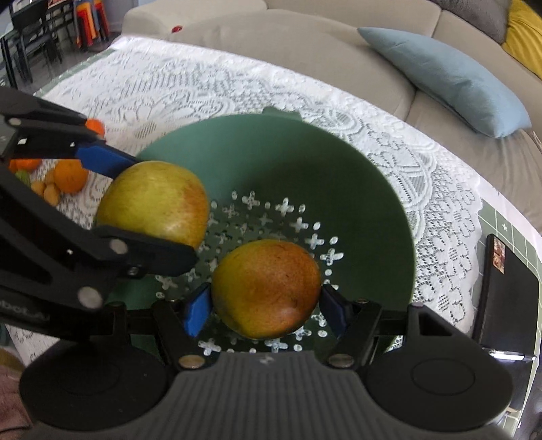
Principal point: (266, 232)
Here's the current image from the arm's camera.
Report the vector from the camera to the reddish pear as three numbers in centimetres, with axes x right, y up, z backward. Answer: 0.1, -2.8, -11.5
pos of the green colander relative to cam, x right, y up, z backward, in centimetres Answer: 6.7, 2.8, -18.1
